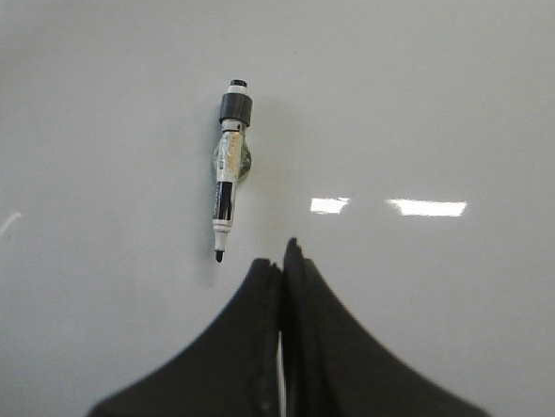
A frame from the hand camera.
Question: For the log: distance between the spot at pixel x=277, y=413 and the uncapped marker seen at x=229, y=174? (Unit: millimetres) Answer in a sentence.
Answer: I'd say 264 millimetres.

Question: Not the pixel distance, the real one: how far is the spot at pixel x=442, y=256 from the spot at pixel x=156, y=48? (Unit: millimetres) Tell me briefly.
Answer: roughly 287 millimetres

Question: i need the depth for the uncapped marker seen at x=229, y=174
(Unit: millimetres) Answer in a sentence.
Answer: I'd estimate 323 millimetres.

